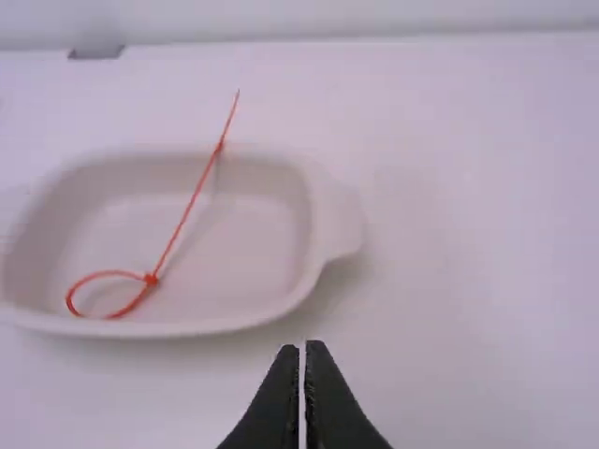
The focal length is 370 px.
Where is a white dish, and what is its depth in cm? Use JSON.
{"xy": [271, 219], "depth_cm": 27.0}
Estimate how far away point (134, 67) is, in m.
0.429
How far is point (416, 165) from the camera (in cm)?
30.8
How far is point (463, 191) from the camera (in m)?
0.288
